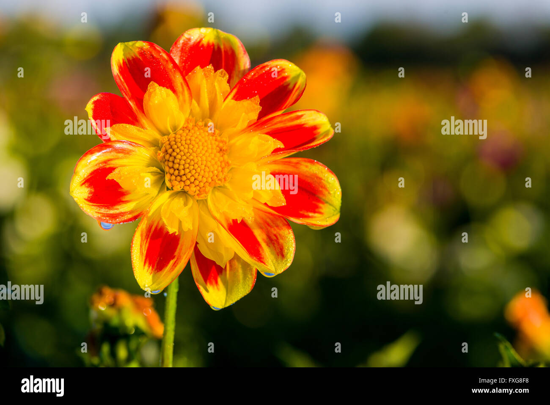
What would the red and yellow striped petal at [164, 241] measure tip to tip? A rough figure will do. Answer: 3 centimetres.
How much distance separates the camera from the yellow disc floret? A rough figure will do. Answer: Close to 21 centimetres.
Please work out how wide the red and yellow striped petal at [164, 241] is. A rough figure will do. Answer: Best guess: 2 centimetres.
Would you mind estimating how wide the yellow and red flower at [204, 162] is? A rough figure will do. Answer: roughly 8 centimetres
